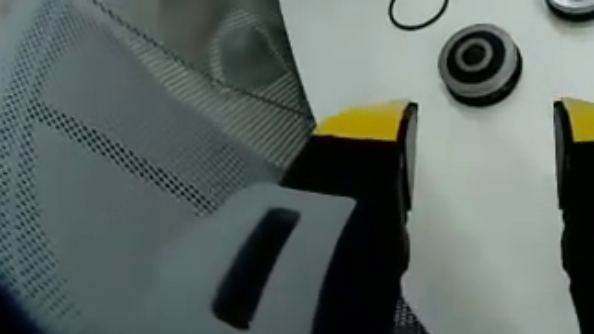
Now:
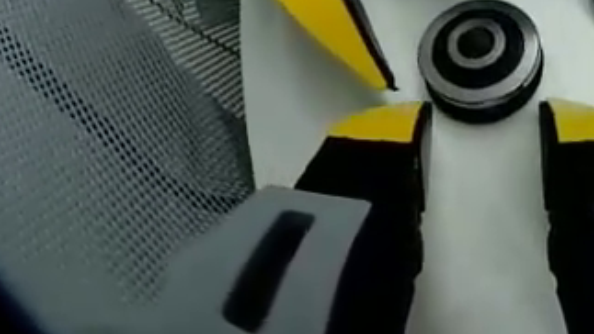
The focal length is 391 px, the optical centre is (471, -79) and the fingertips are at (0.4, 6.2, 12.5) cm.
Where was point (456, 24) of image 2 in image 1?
[459, 45]
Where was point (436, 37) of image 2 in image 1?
[448, 55]
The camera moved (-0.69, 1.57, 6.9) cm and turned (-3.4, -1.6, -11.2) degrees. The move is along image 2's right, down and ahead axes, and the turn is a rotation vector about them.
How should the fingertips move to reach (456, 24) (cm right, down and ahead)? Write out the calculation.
In image 1: (459, 45)
Lens distortion: small
Corrected for the turn = (459, 45) rotated by (3.4, 1.6, 11.2) degrees = (449, 16)
Shift in y = 16 - 24 = -8 px, too small to triangulate
Depth by eye ~ 13.2 cm
Right of the camera = (x - centre x) * depth / focal length = (456 - 471) * 13.2 / 391 = -0.5 cm
Down from the camera = (y - centre y) * depth / focal length = (24 - (-79)) * 13.2 / 391 = 3.5 cm
Offset = (right, down, depth) - fingertips = (-0.5, 3.5, 13.2) - (0.4, 6.2, 12.5) = (-0.9, -2.7, 0.7) cm
Between the fingers? no
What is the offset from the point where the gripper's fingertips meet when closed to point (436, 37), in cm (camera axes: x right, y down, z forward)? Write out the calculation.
In image 1: (448, 55)
Lens distortion: too large to triangulate
Depth by eye ~ 13.0 cm
Right of the camera = (x - centre x) * depth / focal length = (436 - 471) * 13.0 / 391 = -1.2 cm
Down from the camera = (y - centre y) * depth / focal length = (37 - (-79)) * 13.0 / 391 = 3.9 cm
Offset = (right, down, depth) - fingertips = (-1.2, 3.9, 13.0) - (0.4, 6.2, 12.5) = (-1.6, -2.3, 0.5) cm
Between the fingers? no
